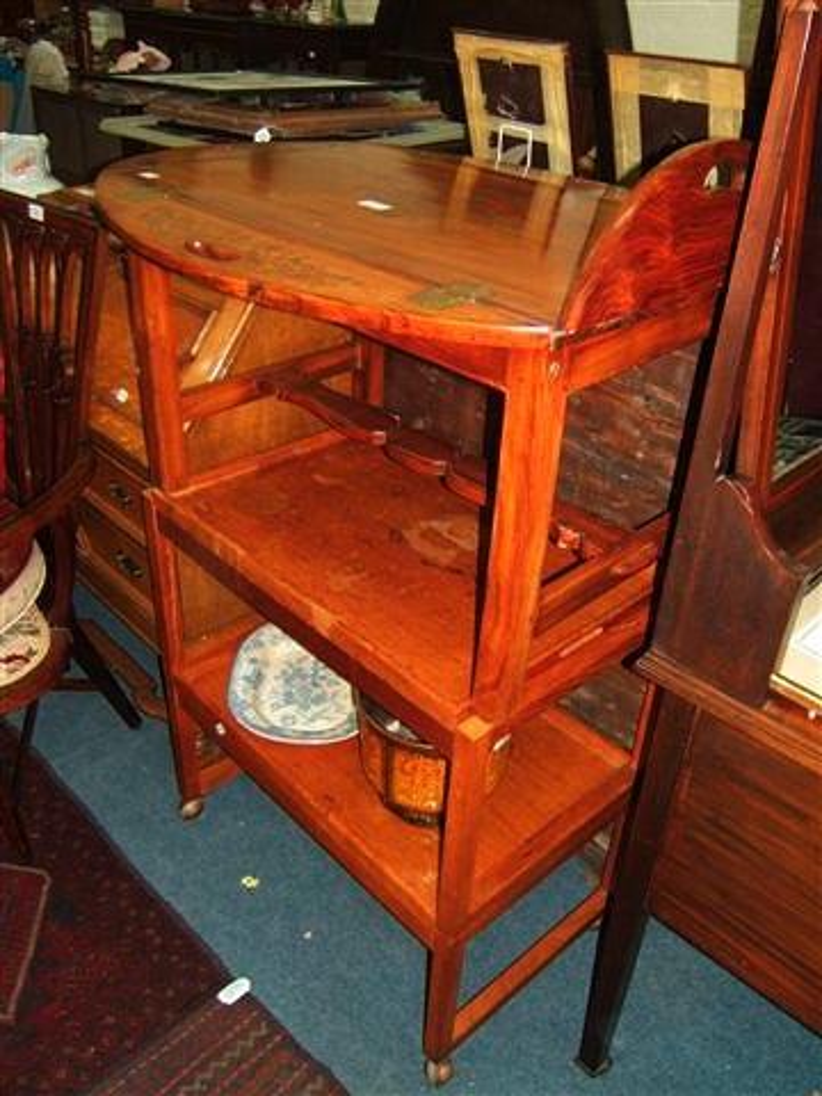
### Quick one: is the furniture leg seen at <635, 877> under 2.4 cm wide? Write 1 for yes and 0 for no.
0

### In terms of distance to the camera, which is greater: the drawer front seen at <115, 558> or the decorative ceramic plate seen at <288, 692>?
drawer front

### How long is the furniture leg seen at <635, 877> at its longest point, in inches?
19.2

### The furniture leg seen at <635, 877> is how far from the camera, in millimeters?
1789

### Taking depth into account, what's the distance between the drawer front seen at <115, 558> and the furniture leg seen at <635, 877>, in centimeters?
124.6

